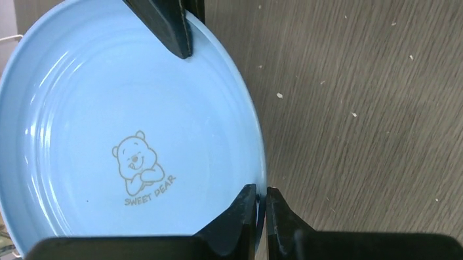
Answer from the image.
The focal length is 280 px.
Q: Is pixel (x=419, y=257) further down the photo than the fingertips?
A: Yes.
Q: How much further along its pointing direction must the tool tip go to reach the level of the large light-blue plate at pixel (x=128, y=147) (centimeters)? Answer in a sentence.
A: Along the gripper's pointing direction, the large light-blue plate lies ahead of the fingertips by 4.0 cm.
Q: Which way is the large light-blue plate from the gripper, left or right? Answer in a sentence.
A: Relative to the end effector, the large light-blue plate falls on the left.
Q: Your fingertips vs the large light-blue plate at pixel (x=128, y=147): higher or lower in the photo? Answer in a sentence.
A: The fingertips are lower in the photo.
